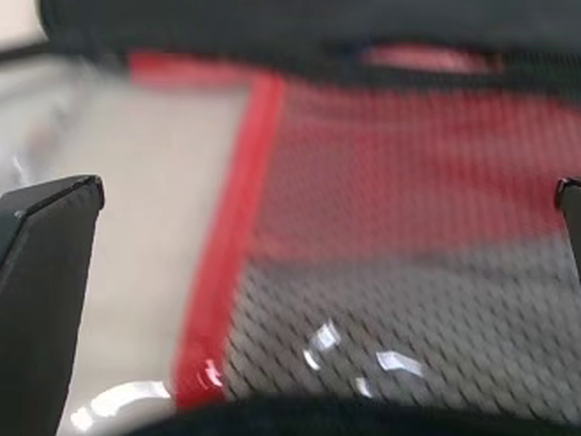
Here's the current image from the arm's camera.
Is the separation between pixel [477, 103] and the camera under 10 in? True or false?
True.
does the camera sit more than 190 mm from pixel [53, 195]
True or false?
False.
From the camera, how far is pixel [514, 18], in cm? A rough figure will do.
Looks like 25 cm.
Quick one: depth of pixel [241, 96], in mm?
The depth is 268 mm.
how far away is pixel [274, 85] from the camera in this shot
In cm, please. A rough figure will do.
25 cm from the camera.
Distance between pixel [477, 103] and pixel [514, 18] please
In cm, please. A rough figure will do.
Roughly 6 cm in a straight line.
